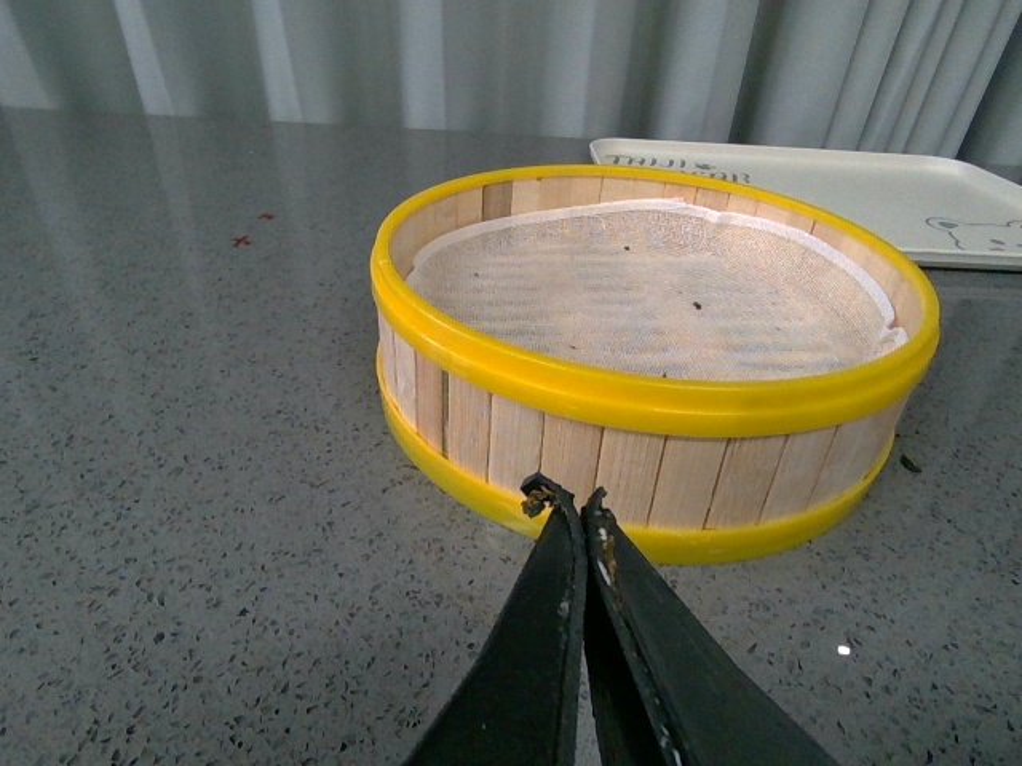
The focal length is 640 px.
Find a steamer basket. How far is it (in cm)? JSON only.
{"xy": [714, 469], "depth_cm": 18.6}
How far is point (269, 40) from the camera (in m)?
0.645
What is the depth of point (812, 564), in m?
0.210
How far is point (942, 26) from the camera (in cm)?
62.5
